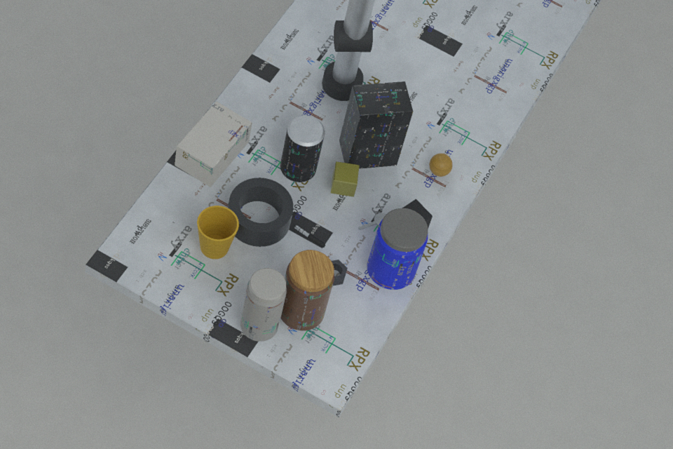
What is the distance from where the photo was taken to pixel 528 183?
12.439ft

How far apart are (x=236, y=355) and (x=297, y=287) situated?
17.7 cm

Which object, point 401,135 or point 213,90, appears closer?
point 401,135

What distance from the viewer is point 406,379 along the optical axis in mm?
3466

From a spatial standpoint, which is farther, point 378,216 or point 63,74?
point 63,74

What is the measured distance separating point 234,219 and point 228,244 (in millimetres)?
44

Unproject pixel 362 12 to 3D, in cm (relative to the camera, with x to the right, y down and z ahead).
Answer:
(4.6, -36.8, 279.1)

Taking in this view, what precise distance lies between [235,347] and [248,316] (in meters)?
0.074

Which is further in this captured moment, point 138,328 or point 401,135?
point 138,328

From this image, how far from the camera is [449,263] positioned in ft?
11.945

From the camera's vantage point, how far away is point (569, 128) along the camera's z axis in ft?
12.782

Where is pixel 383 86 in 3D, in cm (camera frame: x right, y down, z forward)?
(8.2, -24.1, 280.5)

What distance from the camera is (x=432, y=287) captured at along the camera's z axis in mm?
3599

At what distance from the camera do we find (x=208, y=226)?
9.071ft

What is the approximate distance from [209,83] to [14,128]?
472mm

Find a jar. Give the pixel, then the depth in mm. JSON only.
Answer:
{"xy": [263, 304], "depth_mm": 2587}

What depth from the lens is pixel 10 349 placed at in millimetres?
3373

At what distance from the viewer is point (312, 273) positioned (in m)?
2.609
